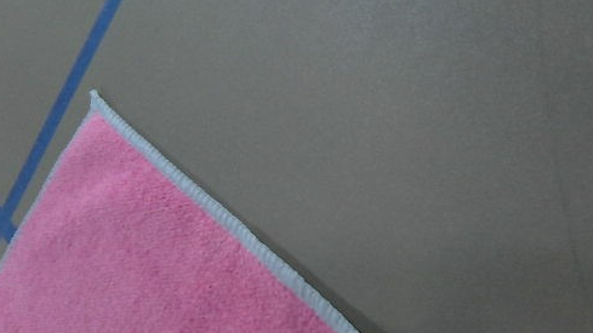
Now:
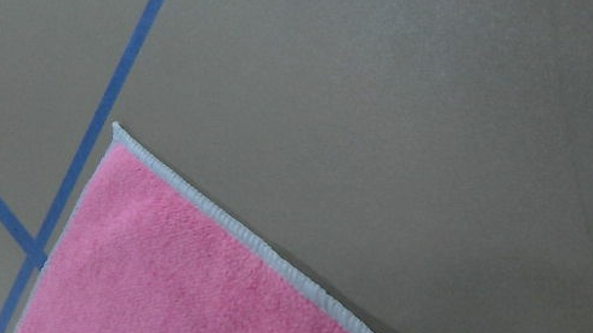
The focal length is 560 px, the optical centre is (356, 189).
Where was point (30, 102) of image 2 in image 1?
[1, 69]
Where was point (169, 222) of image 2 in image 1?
[141, 194]
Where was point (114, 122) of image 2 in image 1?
[92, 90]
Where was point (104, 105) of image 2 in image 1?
[77, 72]
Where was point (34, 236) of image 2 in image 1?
[1, 205]
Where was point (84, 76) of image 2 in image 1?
[57, 44]
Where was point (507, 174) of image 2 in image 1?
[486, 150]
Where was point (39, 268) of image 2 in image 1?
[7, 238]
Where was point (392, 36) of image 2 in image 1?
[373, 7]
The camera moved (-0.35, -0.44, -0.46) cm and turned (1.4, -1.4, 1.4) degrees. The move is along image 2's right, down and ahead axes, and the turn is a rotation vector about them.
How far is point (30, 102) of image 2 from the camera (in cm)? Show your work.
In image 1: (1, 69)
Lens distortion: small
Corrected for the turn = (1, 69) rotated by (-1.4, 1.4, -1.4) degrees = (19, 93)
Disparity in x = 19 - 30 = -11 px
Pixels from centre = 19 - 356 = -337 px
Depth = (focal length * move right - pixels from centre * move ahead) / disparity = (560 * (-0.35) - (-337) * (-0.46)) / (-11) = (-196 - 155.02) / (-11) = -351.02 / (-11) = 31.9 cm
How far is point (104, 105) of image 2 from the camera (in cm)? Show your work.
In image 1: (77, 72)
Lens distortion: small
Corrected for the turn = (77, 72) rotated by (-1.4, 1.4, -1.4) degrees = (93, 94)
Disparity in x = 93 - 104 = -11 px
Pixels from centre = 93 - 356 = -263 px
Depth = (focal length * move right - pixels from centre * move ahead) / disparity = (560 * (-0.35) - (-263) * (-0.46)) / (-11) = (-196 - 120.98) / (-11) = -316.98 / (-11) = 28.8 cm
